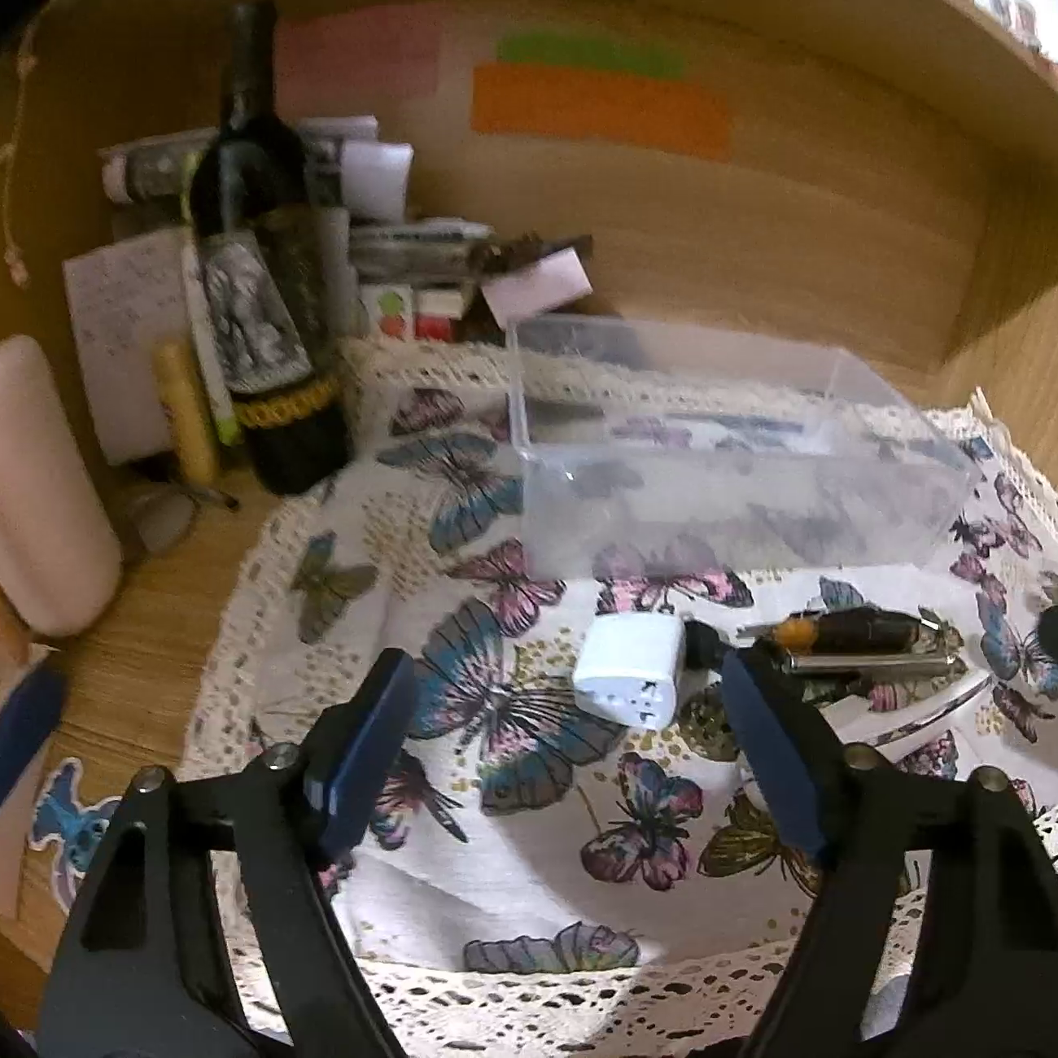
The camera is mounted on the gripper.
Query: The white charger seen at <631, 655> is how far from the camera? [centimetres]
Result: About 16.4cm.
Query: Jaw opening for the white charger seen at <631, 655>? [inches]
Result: It's about 1.4in across.
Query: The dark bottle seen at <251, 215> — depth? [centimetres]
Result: About 16.5cm.
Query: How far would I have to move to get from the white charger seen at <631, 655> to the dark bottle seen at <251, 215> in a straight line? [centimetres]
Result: Roughly 25.4cm.
